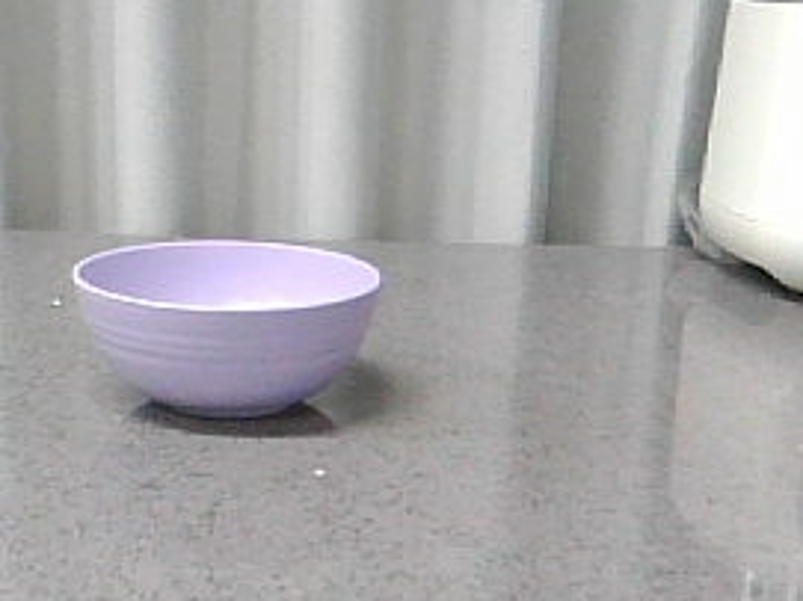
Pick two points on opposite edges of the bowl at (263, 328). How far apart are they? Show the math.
Physical size ≈ 11.4 cm
Edge pixels: (90, 328), (365, 328)
Size in pixels = 365 - 90 = 275 px
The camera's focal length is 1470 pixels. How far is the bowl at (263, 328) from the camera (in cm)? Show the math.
Distance = focal length · physical size / size in pixels = 1470 · 11.4 / 275 = 60.9 cm
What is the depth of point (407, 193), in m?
1.05
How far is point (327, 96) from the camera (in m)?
0.99
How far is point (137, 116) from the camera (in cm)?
99.7
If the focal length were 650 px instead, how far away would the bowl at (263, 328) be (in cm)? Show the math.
Distance = focal length · physical size / size in pixels = 650 · 11.4 / 275 = 26.9 cm
